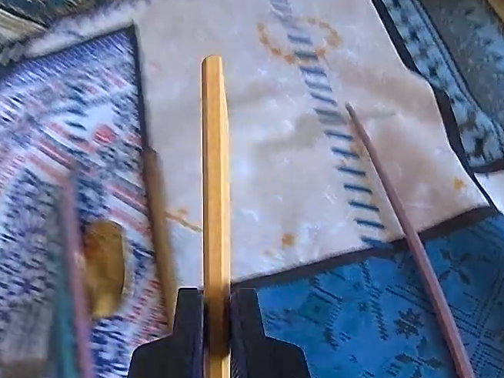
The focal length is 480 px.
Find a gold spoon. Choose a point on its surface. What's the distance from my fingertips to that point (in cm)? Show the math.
Where the fingertips would meet: at (211, 319), depth ≈ 12.9 cm
Gold spoon: at (107, 268), depth ≈ 22.6 cm
Ahead = object depth − fingertip depth = 22.6 − 12.9 = 9.7 cm
Right of the fingertips ≈ -5.0 cm
Down from the fingertips ≈ 0.2 cm
Total distance = √(ahead² + right² + down²) = √(9.7² + (-5.0)² + 0.2²) = 10.9 cm
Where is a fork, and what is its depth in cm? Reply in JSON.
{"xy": [25, 372], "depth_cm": 21.8}
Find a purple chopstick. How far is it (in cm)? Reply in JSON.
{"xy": [431, 279], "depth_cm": 19.7}
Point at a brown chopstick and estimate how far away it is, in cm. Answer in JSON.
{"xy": [161, 225], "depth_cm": 23.7}
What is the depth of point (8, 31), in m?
0.348
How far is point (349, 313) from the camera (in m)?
0.204
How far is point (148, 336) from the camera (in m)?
0.217
